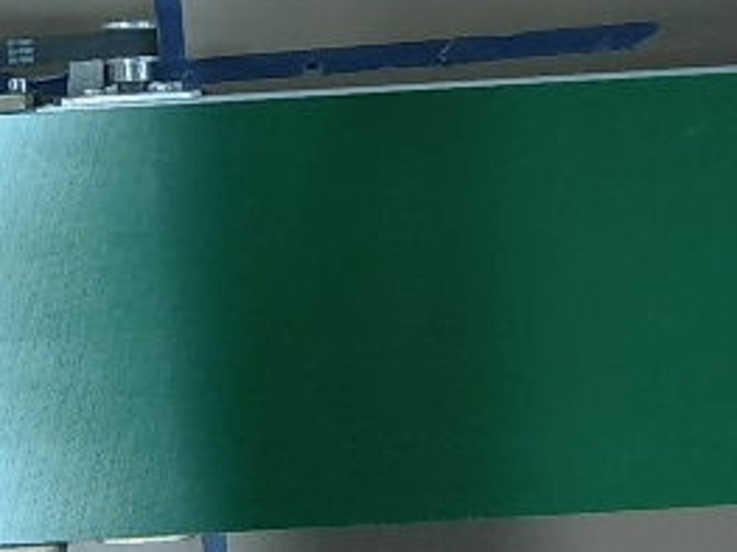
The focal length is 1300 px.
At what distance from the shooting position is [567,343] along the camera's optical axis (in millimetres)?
458

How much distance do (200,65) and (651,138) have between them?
0.168 metres

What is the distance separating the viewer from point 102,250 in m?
0.432

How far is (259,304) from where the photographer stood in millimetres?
442

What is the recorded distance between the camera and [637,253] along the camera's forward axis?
0.455 m

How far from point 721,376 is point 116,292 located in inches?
8.14

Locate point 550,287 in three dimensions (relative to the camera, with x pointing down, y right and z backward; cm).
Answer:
(0.3, 6.0, -45.3)

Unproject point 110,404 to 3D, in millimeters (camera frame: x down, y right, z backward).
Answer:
(44, -88, -442)

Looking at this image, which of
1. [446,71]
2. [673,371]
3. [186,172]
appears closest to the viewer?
[186,172]

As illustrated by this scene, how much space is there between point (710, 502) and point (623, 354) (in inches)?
2.37

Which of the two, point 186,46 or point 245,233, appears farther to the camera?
point 186,46

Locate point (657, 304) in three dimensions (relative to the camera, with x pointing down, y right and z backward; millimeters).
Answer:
(9, 96, -459)

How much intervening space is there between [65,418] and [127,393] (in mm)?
23

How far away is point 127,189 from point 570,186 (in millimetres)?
148

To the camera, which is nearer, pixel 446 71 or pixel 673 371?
pixel 673 371

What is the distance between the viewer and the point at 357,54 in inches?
19.76

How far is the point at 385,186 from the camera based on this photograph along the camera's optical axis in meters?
0.440

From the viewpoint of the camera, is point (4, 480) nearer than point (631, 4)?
Yes

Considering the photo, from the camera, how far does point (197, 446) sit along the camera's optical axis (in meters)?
0.448

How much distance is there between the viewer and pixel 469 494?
46.4 cm

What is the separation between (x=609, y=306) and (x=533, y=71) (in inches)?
4.17

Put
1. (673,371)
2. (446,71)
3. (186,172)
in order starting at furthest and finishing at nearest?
(446,71)
(673,371)
(186,172)

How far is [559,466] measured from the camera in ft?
1.527
